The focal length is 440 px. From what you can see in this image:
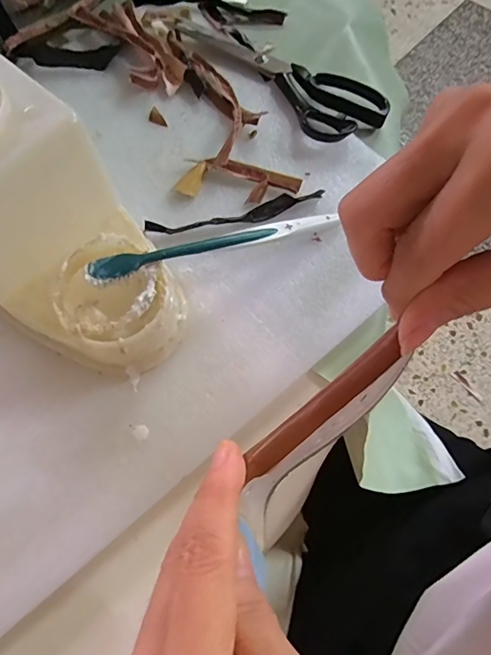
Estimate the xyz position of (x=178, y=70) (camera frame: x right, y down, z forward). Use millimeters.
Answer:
(-59, -225, 387)

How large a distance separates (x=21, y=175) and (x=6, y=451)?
0.531ft

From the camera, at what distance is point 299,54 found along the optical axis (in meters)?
0.419

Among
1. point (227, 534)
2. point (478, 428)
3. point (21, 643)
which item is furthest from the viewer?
point (478, 428)

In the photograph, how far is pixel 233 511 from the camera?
14.2cm

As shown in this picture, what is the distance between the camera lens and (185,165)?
1.151 ft

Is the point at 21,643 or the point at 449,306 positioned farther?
the point at 21,643

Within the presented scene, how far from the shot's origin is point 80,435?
274mm

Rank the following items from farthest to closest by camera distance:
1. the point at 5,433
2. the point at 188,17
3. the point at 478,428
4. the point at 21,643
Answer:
the point at 478,428 > the point at 188,17 > the point at 5,433 > the point at 21,643

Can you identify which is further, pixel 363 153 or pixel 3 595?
pixel 363 153

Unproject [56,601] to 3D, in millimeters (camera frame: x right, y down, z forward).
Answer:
(-103, 150, 242)

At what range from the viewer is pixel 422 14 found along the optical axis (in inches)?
59.16

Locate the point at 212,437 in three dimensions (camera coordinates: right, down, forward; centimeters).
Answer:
(-2.1, 6.9, 27.6)

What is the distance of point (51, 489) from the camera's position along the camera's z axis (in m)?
0.261

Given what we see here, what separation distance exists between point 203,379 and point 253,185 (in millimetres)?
157

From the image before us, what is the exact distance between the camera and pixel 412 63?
4.657ft

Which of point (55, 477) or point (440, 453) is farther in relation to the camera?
point (440, 453)

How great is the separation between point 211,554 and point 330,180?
0.298 metres

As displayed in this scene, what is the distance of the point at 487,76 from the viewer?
1371 mm

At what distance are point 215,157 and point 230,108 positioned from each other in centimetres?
5.7

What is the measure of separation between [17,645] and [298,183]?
34.1cm

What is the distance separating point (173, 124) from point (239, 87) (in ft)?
0.235

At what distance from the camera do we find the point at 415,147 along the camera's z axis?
13.9 cm
